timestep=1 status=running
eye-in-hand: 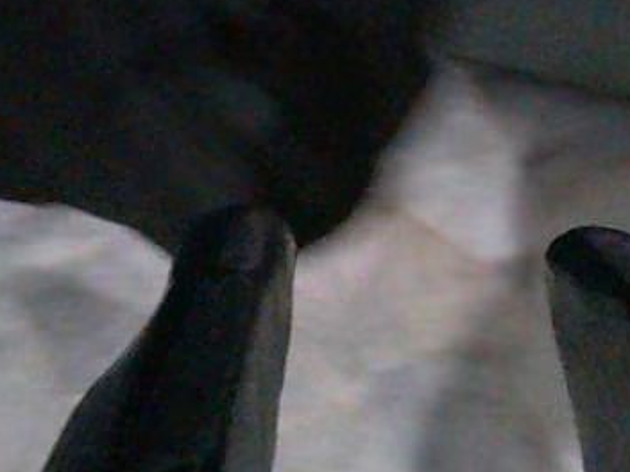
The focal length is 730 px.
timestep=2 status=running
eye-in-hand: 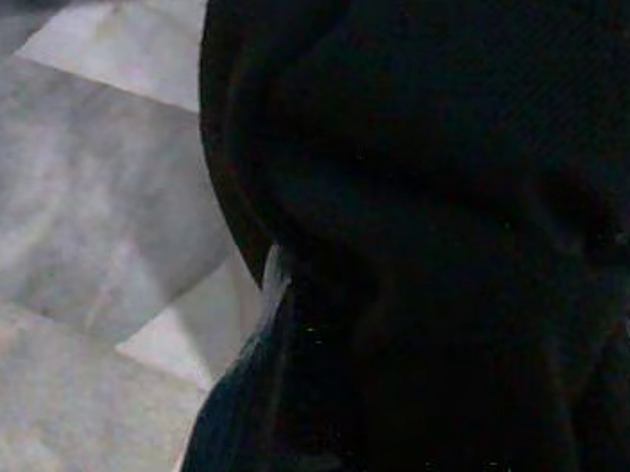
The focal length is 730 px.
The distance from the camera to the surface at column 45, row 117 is 0.98 metres.
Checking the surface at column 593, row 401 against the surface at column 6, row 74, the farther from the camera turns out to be the surface at column 6, row 74.
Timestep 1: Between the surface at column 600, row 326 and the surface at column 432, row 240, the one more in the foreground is the surface at column 600, row 326.
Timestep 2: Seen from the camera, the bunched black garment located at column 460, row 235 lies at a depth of 0.06 metres.
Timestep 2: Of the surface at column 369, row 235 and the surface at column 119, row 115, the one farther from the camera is the surface at column 119, row 115.
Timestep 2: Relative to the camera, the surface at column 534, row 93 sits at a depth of 0.06 metres.
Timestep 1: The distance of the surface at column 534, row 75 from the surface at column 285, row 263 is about 0.89 metres.
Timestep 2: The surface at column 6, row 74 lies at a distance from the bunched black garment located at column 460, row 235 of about 1.08 metres.
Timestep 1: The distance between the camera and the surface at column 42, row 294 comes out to 0.92 metres.
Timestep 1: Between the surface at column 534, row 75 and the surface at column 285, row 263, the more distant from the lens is the surface at column 534, row 75.
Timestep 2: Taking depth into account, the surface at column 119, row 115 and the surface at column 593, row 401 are 0.94 metres apart.
